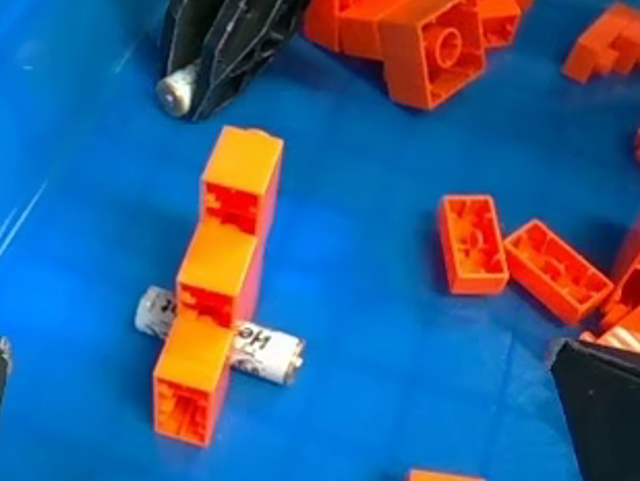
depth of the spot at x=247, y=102 About 28.3 centimeters
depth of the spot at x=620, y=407 About 9.0 centimeters
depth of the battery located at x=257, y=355 About 21.2 centimeters
